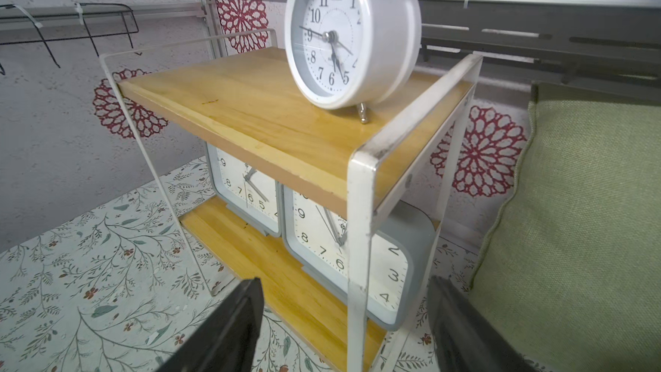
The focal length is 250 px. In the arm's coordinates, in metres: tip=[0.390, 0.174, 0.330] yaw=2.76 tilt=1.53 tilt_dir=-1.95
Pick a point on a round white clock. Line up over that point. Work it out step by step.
Round white clock: at (329, 45)
Spot straight below the gripper: below the picture
Offset right in the picture ≈ -0.010 m
Offset up in the picture ≈ 0.116 m
Picture right, in the arm's axes = (cos(yaw), sin(yaw)) = (cos(2.76), sin(2.76)) = (-0.928, 0.372)
Picture up, in the arm's axes = (-sin(yaw), cos(yaw)) = (-0.372, -0.928)
Move = offset right · picture right + offset up · picture up = -0.010 · (-0.928, 0.372) + 0.116 · (-0.372, -0.928) = (-0.034, -0.111) m
Goal = tip + move = (0.390, 0.174) + (-0.034, -0.111) = (0.356, 0.063) m
Length of the move = √((-0.034)² + (-0.111)²) = 0.116 m
Lined up to begin with (within 0.02 m)? 0.116 ≥ 0.02, so no
